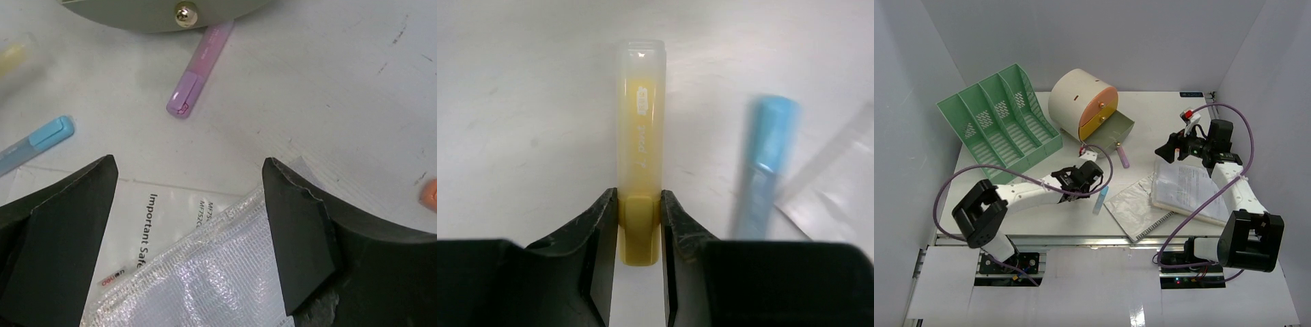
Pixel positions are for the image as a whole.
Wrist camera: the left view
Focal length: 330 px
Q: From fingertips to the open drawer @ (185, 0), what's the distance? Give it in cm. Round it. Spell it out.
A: Twenty centimetres.
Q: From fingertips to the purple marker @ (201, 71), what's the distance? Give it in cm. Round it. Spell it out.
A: Twenty centimetres.
